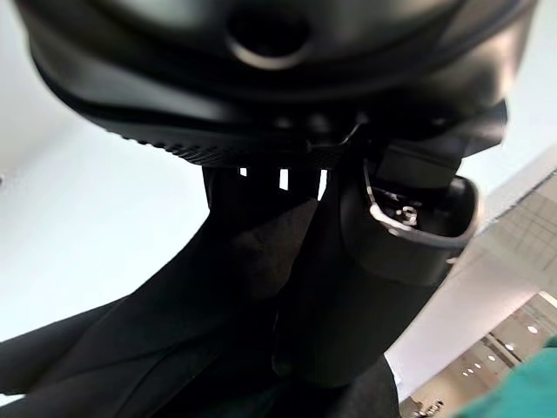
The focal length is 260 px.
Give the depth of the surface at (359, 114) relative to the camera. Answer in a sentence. The camera is separated from the surface at (359, 114) by 54 mm.
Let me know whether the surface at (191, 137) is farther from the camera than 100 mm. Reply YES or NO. NO
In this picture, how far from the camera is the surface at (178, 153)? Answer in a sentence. The distance from the camera to the surface at (178, 153) is 73 mm.
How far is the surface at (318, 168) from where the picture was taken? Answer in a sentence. The surface at (318, 168) sits 77 mm from the camera.
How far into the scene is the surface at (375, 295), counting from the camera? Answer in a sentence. The z-distance from the camera to the surface at (375, 295) is 64 mm.
